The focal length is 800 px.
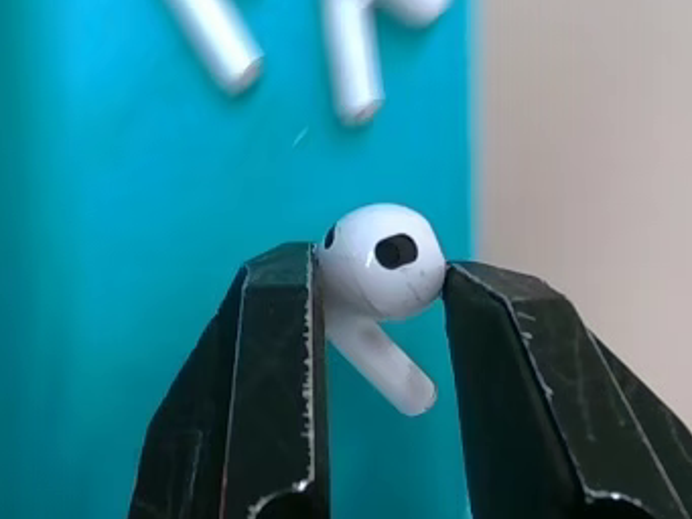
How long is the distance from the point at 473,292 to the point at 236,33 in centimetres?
6.6

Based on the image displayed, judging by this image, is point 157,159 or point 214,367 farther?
point 157,159

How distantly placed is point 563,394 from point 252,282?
0.03 metres

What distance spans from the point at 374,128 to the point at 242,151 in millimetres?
24

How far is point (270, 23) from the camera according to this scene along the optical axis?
0.14 m

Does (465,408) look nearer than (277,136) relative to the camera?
Yes

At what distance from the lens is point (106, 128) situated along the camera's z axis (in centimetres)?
13.0

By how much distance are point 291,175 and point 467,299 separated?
0.06m

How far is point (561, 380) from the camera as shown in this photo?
0.233 feet

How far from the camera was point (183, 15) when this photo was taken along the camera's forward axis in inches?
5.11

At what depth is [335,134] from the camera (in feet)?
0.46

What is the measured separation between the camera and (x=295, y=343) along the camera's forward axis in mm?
73

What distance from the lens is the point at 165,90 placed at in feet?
0.43

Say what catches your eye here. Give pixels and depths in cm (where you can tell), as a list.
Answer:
- tiny glossy white earbud [384, 272]: 10.0 cm
- blue tray [98, 359]

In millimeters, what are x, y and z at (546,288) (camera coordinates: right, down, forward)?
(21, 3, 86)

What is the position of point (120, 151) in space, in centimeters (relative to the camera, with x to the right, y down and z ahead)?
(-3.7, -1.8, 13.1)

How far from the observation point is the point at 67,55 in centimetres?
12.7
